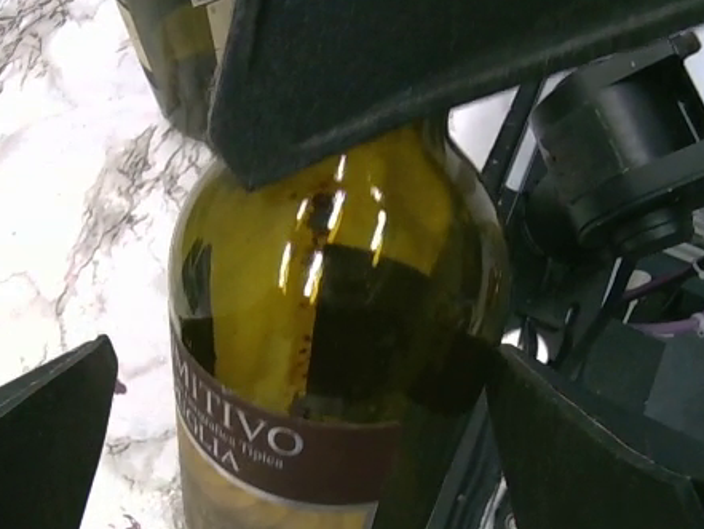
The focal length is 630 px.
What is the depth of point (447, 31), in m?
0.081
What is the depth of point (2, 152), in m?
0.401
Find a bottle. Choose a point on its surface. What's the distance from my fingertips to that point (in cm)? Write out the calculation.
Where the fingertips would meet: pixel (299, 357), depth ≈ 14.9 cm
Bottle: pixel (339, 293), depth ≈ 11.0 cm
Forward = object depth − fingertip depth = 11.0 − 14.9 = -3.9 cm
Right of the fingertips ≈ 0.9 cm
Down from the fingertips ≈ -1.6 cm
Total distance = √(forward² + right² + down²) = √((-3.9)² + 0.9² + (-1.6)²) = 4.3 cm
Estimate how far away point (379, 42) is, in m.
0.084
